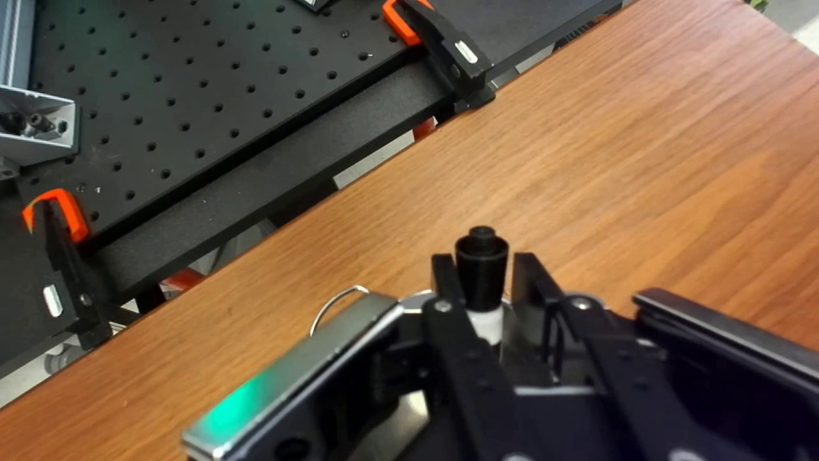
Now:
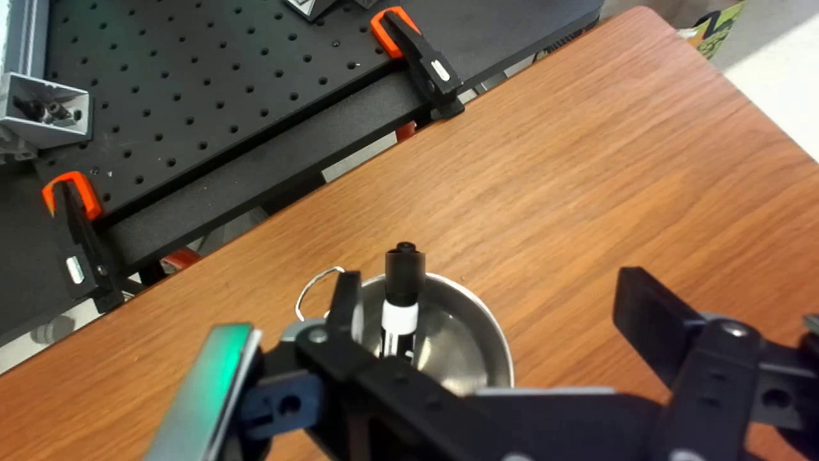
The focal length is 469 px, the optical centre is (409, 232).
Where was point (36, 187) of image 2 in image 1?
[18, 209]
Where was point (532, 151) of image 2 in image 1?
[579, 140]
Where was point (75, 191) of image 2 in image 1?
[58, 210]
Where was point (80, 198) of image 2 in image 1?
[64, 218]
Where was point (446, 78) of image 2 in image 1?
[474, 60]
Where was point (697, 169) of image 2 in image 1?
[780, 151]
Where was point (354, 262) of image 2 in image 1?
[376, 279]
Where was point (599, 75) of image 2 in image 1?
[650, 50]
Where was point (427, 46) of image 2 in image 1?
[448, 26]
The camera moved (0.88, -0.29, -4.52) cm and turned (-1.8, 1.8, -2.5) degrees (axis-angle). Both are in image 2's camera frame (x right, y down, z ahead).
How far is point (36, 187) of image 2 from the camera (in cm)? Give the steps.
In image 1: (18, 209)
Lens distortion: small
With the camera's turn undone = (18, 209) rotated by (1.8, -1.8, 2.5) degrees = (-7, 175)
Parallax in x = -7 − 36 = -43 px
Pixels from centre = -7 − 409 = -416 px
Depth = (focal length × move right − pixels from centre × move ahead) ÷ parallax = (469 × 0.88 − (-416) × (-4.52)) ÷ (-43) = (412.72 − 1880.32) ÷ (-43) = -1467.6 ÷ (-43) = 34.1 cm
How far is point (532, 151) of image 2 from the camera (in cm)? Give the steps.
In image 1: (579, 140)
Lens distortion: small
With the camera's turn undone = (579, 140) rotated by (1.8, -1.8, 2.5) degrees = (568, 133)
Parallax in x = 568 − 532 = 36 px
Pixels from centre = 568 − 409 = 159 px
Depth = (focal length × move right − pixels from centre × move ahead) ÷ parallax = (469 × 0.88 − 159 × (-4.52)) ÷ 36 = (412.72 − (-718.68)) ÷ 36 = 1131.4 ÷ 36 = 31.4 cm
